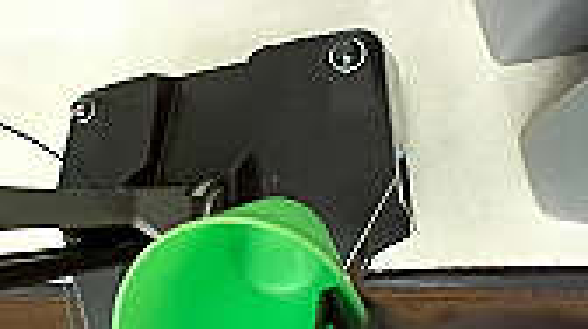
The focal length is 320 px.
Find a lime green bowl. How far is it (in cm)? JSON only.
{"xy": [232, 274], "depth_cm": 17.8}
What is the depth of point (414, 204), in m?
0.683
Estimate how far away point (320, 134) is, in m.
0.464
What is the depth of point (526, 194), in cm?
63.6
